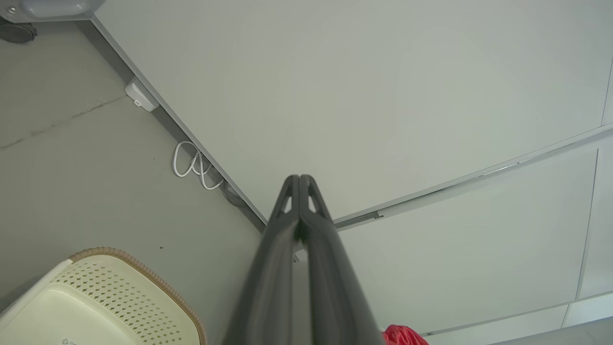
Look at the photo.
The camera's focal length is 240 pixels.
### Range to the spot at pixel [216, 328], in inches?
25 in

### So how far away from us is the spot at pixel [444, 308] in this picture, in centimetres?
125 cm

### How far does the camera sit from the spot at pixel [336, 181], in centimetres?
83 cm

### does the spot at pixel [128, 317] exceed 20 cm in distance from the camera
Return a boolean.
true

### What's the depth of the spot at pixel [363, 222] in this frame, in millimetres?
940 mm

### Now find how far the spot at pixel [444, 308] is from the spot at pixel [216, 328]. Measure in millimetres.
1221 mm

